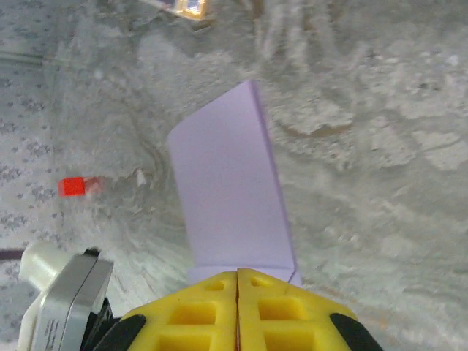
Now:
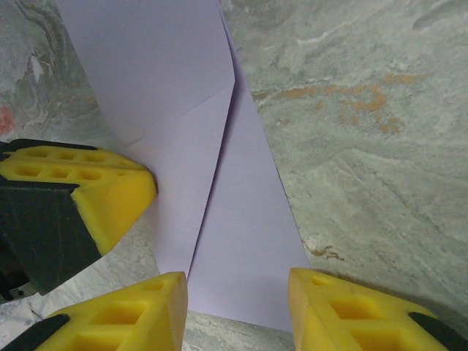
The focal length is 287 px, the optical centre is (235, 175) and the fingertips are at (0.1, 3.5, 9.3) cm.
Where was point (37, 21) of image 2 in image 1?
[150, 151]
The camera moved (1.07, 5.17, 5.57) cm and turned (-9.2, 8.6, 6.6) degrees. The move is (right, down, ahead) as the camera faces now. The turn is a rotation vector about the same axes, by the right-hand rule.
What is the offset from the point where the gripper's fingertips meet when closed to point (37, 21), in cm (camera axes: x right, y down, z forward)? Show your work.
In image 1: (150, 151)
Lens distortion: small
Corrected for the turn = (150, 151) rotated by (9.2, -8.6, -6.6) degrees = (92, 114)
Disparity in y = 114 - 21 = 93 px
Pixels from centre = 114 - 175 = -61 px
Depth = (focal length * move down - pixels from centre * move ahead) / disparity = (287 * 5.17 - (-61) * 5.57) / 93 = (1483.79 - (-339.77)) / 93 = 1823.56 / 93 = 19.6 cm
Right of the camera ≈ -13.7 cm
Down from the camera ≈ -10.7 cm
Offset = (right, down, depth) - fingertips = (-13.7, -10.7, 19.6) - (0.1, 3.5, 9.3) = (-13.8, -14.2, 10.3) cm
Would closing now pinch that exact spot? no
